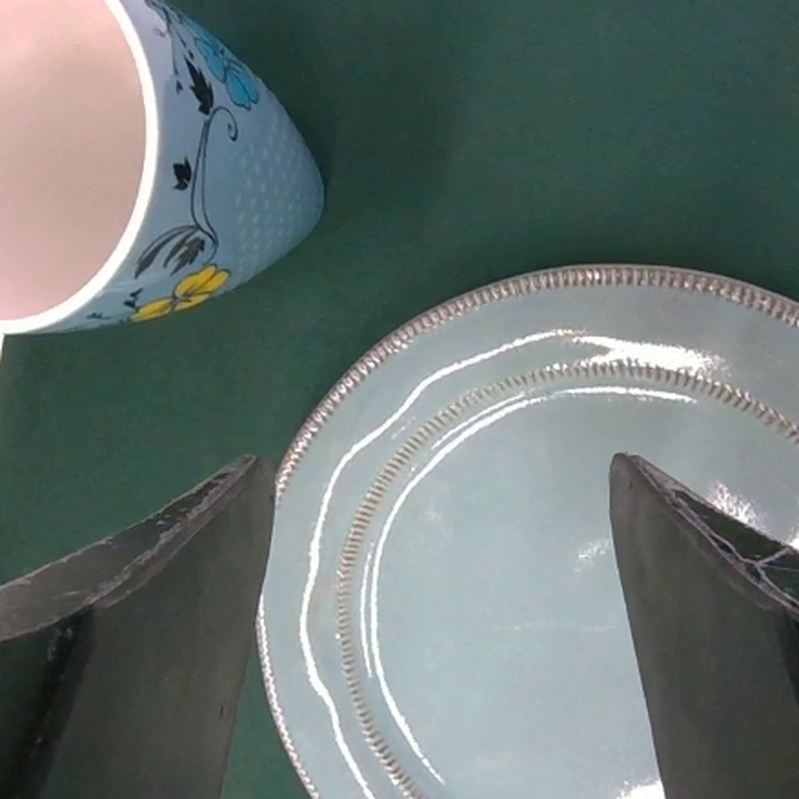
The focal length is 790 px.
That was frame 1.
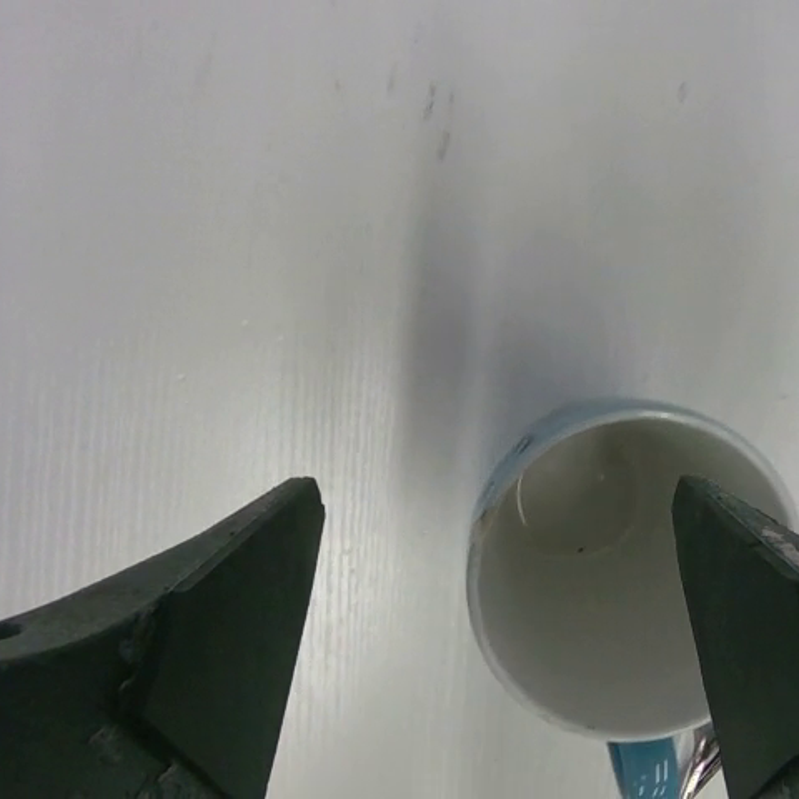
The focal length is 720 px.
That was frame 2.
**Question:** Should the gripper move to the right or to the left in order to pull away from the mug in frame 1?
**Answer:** Right.

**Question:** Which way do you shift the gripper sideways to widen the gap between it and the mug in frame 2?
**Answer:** Left.

